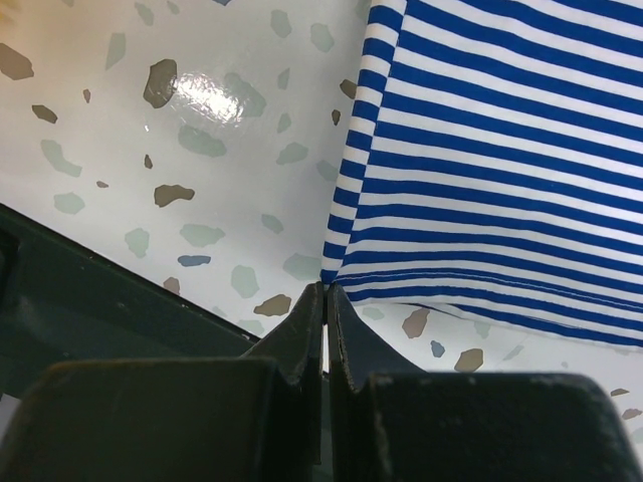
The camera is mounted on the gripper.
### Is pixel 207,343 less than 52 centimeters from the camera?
Yes.

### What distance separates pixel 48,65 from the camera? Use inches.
It's roughly 6.2 inches from the lens.

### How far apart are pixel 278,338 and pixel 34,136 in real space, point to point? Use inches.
I'd say 6.1 inches.

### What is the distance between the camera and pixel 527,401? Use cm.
It's 3.2 centimeters away.

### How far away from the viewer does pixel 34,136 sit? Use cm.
Around 17.0 centimeters.

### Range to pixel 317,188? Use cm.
It's roughly 17.7 centimeters from the lens.

